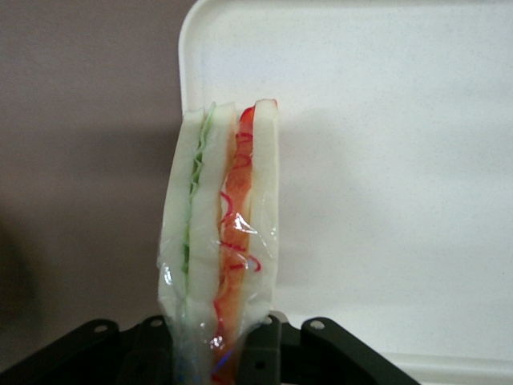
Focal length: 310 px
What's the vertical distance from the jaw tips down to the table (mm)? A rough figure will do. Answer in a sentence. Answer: The drop is 68mm.
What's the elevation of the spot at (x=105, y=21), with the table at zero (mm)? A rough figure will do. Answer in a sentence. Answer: It's 0mm up.
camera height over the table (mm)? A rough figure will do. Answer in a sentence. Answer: It's 207mm up.
